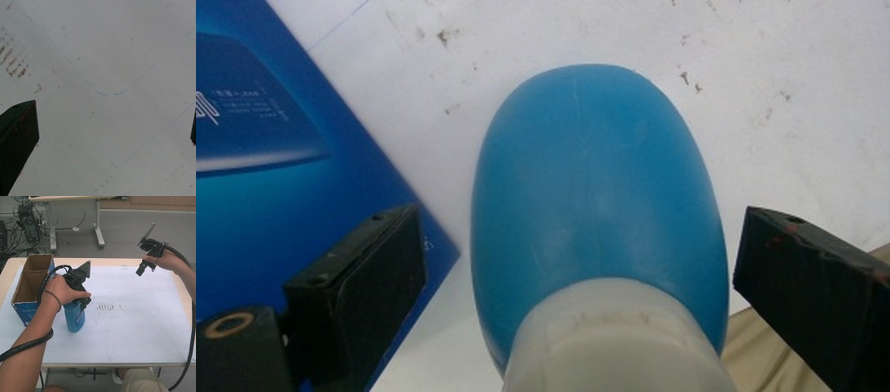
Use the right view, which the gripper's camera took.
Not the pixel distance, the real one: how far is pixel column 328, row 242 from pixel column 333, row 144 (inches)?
approximately 2.5 in
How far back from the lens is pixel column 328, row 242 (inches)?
approximately 6.1 in
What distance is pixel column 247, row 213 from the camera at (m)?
approximately 0.130 m
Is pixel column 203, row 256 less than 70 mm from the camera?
nope
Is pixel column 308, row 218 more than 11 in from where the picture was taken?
nope
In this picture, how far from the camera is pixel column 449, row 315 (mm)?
approximately 263 mm
